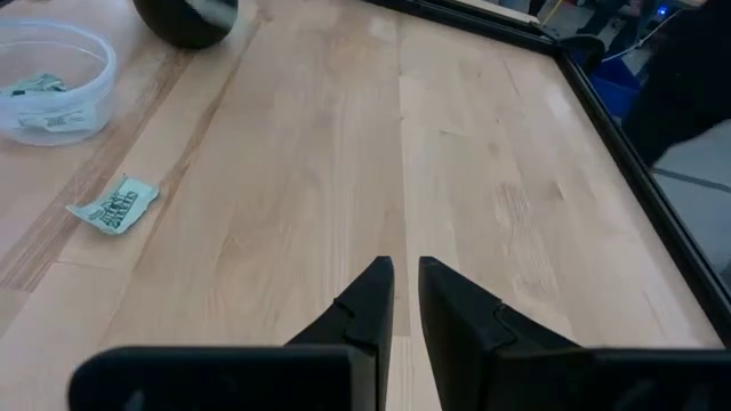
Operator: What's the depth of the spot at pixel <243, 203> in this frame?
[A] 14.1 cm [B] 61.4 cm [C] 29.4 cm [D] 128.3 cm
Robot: C
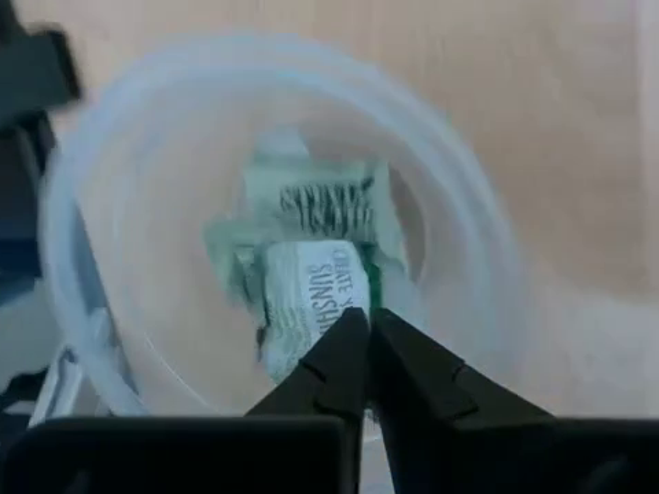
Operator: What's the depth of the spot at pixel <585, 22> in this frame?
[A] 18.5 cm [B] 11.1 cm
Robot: B
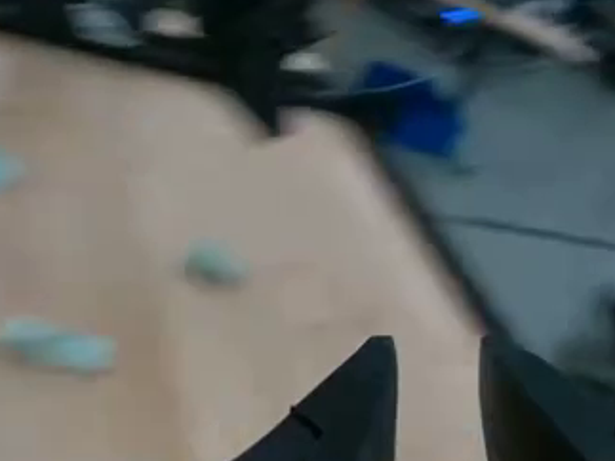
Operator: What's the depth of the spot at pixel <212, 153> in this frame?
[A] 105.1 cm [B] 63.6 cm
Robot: B
